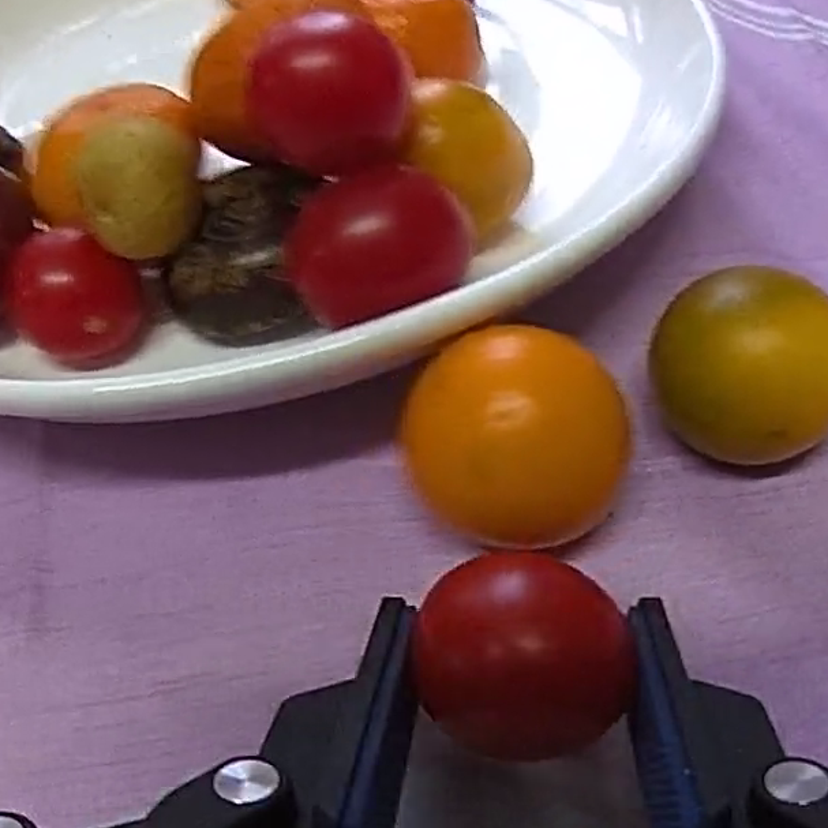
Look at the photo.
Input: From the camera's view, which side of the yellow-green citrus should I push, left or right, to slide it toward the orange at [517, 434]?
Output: Right
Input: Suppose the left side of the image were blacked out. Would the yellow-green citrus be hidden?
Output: No
